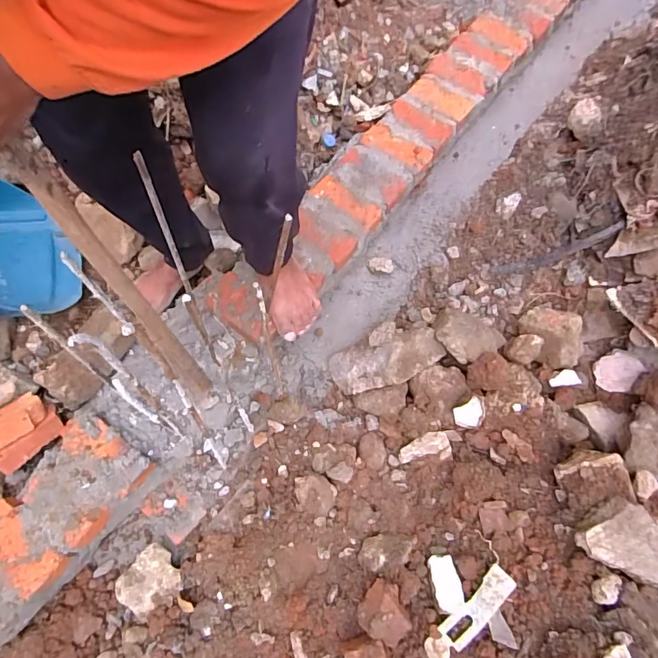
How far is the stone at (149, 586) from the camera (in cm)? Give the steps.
Endpoints: (170, 551), (122, 605)
Physical span ≈ 12.2 cm
Span in pixels = √((170 - 122)² + (605 - 551)²) = 72 px
Focal length ≈ 470 px
Distance from the camera = focal length × physical span / span in pixels = 470 × 12.2 / 72 = 79.6 cm
